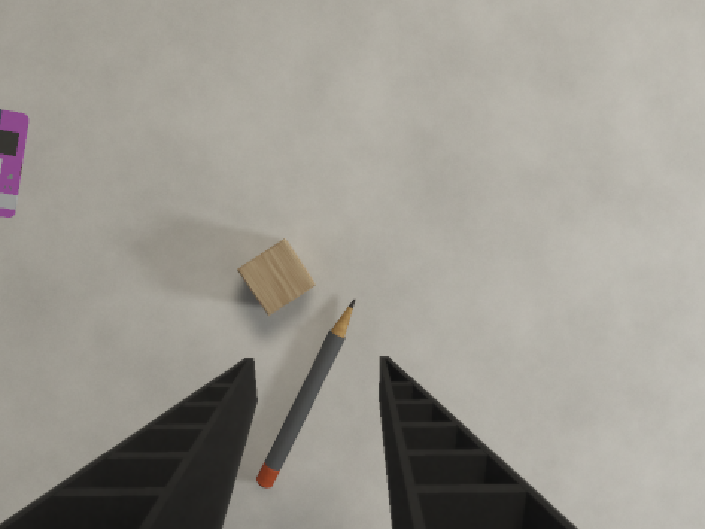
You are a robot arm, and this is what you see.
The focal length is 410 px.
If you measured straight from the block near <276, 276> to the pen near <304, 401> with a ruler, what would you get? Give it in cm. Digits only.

7.1

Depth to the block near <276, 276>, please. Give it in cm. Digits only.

19.9

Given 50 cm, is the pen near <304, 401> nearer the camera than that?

Yes

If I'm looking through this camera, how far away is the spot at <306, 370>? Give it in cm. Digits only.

22.9

